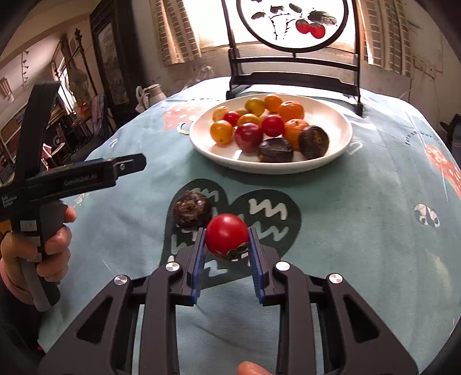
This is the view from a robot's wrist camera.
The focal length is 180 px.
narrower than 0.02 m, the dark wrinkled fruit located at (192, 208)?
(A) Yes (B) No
B
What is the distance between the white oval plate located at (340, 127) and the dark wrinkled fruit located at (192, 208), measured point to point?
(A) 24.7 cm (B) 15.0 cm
A
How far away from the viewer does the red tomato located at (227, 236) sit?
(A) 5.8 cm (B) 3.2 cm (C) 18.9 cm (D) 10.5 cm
D
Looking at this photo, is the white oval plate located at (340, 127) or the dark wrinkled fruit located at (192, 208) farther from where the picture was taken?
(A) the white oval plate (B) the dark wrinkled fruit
A
